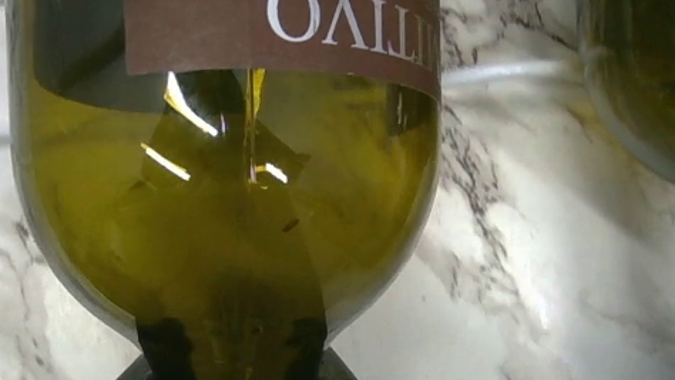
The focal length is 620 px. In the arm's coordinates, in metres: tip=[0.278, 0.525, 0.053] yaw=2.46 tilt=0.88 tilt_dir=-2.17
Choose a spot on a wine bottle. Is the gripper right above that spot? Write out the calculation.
Wine bottle: at (227, 90)
Going straight down, the gripper lands at: (248, 353)
Error right in the image ≈ 0.005 m, after correcting for the viewing angle (in raw pixels, the point is left of the landing spot)
Error up in the image ≈ 0.046 m
Image right, in the arm's axes = (cos(yaw), sin(yaw)) = (cos(2.46), sin(2.46)) = (-0.777, 0.630)
Image up, in the arm's axes = (-sin(yaw), cos(yaw)) = (-0.630, -0.777)
Move = error right × image right + error up × image up = 0.005 × (-0.777, 0.630) + 0.046 × (-0.630, -0.777) = (-0.033, -0.033) m
Target = tip + move = (0.278, 0.525) + (-0.033, -0.033) = (0.245, 0.492) m
Distance to move = √((-0.033)² + (-0.033)²) = 0.047 m
Lined up (within 0.02 m)? 0.047 ≥ 0.02, so no
